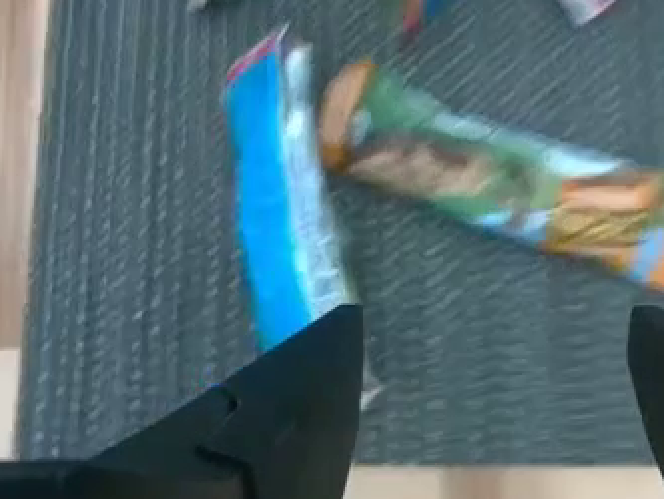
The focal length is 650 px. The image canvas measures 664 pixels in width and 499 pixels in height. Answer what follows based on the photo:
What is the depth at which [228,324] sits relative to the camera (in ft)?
0.792

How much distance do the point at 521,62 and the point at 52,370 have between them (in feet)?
0.667

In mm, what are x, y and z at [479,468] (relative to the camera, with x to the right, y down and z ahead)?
(50, 73, 214)

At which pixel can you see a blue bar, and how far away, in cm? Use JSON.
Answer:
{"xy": [282, 216], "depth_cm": 21.6}

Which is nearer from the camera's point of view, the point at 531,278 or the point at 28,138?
the point at 531,278

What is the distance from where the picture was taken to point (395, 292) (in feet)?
0.745

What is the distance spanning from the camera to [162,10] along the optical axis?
0.854 ft

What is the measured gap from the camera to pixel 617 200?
19.5 centimetres

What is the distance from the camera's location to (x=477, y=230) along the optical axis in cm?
22.2

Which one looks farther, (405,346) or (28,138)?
(28,138)

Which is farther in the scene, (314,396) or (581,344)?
(581,344)

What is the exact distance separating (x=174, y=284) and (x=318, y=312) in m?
0.065

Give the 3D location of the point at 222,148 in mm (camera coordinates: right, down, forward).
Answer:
(-39, -37, 249)

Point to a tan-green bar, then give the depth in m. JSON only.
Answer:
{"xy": [525, 184], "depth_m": 0.204}

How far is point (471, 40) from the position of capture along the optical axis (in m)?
0.229

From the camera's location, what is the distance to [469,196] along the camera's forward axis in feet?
0.682

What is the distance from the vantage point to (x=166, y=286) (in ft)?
0.815

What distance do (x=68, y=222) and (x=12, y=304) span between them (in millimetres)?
36

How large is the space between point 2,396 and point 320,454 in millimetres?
213
